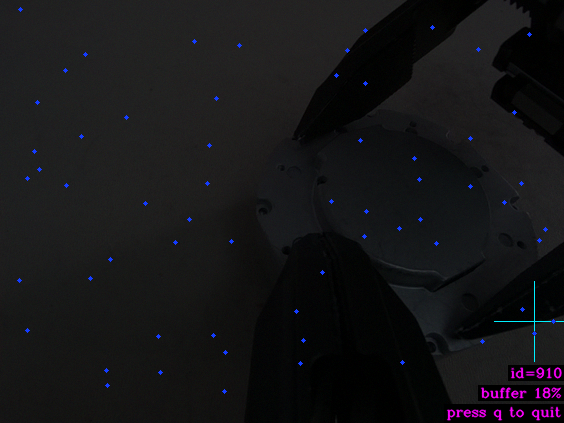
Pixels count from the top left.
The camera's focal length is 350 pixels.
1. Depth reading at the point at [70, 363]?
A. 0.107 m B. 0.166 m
A
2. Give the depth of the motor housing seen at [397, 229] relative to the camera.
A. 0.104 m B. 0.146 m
A
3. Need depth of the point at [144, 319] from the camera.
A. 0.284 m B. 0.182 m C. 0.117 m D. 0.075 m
C
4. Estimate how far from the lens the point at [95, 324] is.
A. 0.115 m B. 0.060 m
A
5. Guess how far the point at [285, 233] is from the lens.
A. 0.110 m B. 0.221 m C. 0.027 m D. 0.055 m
A
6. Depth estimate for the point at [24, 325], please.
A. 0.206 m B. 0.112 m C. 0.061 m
B
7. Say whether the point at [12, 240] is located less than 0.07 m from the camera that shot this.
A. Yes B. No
B
